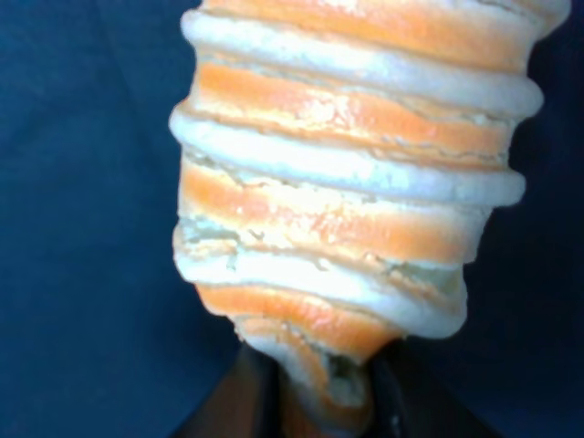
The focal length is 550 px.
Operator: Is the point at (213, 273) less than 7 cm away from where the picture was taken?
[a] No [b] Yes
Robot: [a]
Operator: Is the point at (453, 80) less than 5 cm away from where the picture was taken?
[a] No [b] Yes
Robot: [a]
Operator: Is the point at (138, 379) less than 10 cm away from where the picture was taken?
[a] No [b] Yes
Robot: [a]
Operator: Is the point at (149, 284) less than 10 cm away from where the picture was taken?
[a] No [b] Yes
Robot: [a]
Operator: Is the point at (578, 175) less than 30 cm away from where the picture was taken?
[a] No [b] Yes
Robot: [b]
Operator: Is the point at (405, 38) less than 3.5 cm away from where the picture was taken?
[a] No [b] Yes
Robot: [a]
